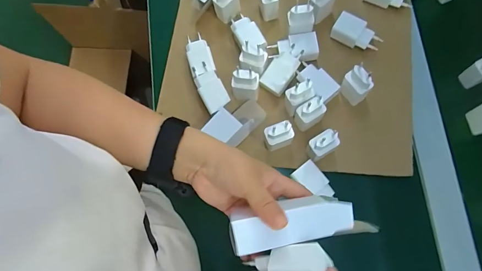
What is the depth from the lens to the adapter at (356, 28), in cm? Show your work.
Edges: (333, 25), (377, 49)
Real span across the view ≈ 8.1 cm
Span in pixels = sqrt((377 - 333)^2 + (49 - 25)^2) = 50 px
Focal length ≈ 320 px
Depth = focal length * real span / span in pixels = 320 * 8.1 / 50 = 51.8 cm
